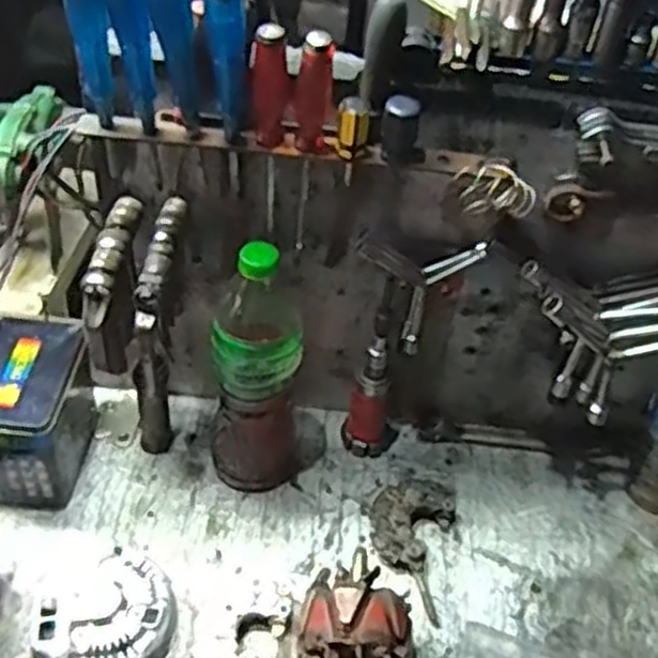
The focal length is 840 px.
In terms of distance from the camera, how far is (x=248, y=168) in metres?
0.67

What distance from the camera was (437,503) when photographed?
2.702ft

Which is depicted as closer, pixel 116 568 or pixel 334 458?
pixel 116 568

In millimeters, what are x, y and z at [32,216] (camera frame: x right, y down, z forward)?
(-435, -165, 1231)

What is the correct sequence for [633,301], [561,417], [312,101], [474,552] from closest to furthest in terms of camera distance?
[312,101] < [633,301] < [474,552] < [561,417]

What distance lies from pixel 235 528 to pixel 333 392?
18.3cm

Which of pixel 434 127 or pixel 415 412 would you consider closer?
pixel 434 127

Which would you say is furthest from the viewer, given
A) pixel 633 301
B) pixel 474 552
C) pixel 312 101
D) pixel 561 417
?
pixel 561 417

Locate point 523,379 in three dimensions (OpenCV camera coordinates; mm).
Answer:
(196, 50, 857)

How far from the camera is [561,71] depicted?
0.63m

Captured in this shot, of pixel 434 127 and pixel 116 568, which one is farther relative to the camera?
pixel 116 568

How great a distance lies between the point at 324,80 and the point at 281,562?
437 mm

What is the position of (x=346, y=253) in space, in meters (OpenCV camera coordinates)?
(0.015, -0.068, 0.751)

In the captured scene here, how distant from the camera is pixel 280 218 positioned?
0.73m

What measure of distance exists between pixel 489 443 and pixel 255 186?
15.64 inches

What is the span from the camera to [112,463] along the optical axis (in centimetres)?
84.7

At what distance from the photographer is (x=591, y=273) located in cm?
74.2

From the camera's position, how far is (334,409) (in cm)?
91.8

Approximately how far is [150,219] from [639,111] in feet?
1.33

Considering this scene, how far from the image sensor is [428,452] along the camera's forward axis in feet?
2.92

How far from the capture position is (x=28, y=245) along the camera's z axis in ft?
4.02

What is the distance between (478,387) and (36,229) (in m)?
0.71

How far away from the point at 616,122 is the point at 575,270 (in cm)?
15.8
